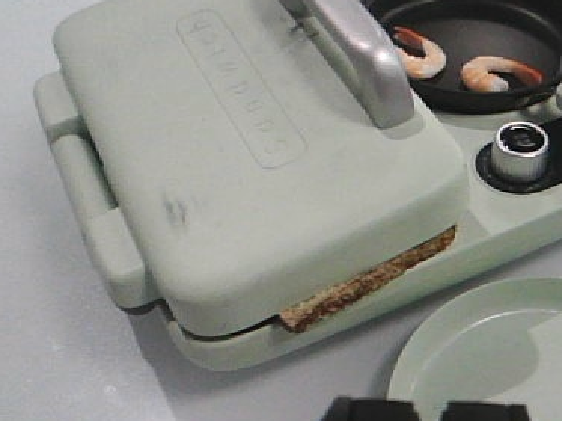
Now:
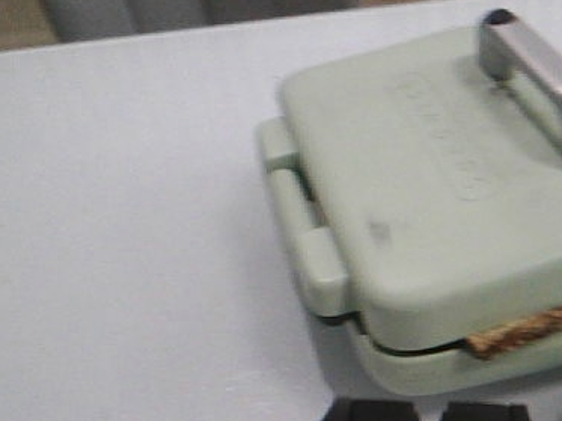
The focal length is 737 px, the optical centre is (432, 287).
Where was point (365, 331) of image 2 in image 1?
[174, 318]
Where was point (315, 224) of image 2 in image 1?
[109, 202]
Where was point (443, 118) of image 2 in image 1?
[237, 68]
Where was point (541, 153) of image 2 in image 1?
[340, 106]
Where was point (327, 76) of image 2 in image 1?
[106, 18]
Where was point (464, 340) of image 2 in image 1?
[277, 316]
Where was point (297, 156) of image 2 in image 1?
[81, 120]
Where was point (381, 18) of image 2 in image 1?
out of view
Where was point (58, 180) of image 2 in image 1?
out of view
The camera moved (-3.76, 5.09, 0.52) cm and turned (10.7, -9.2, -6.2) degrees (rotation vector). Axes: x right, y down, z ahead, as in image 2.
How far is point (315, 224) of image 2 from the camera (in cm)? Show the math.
In image 1: (109, 202)
Lens distortion: small
Without the rotation = (109, 202) rotated by (-10.7, 9.2, 6.2) degrees = (247, 315)
Parallax in y = 315 - 224 = 91 px
Pixels from centre = 315 - 287 = 28 px
Depth = (focal length · move down - pixels from centre · move ahead) / parallax = (737 · 5.09 - 28 · 0.52) / 91 = (3751.33 - 14.56) / 91 = 3736.77 / 91 = 41.1 cm
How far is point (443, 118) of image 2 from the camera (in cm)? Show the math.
In image 1: (237, 68)
Lens distortion: small
Without the rotation = (237, 68) rotated by (-10.7, 9.2, 6.2) degrees = (380, 203)
Parallax in y = 203 - 118 = 85 px
Pixels from centre = 203 - 287 = -84 px
Depth = (focal length · move down - pixels from centre · move ahead) / parallax = (737 · 5.09 - (-84) · 0.52) / 85 = (3751.33 - (-43.68)) / 85 = 3795.01 / 85 = 44.6 cm
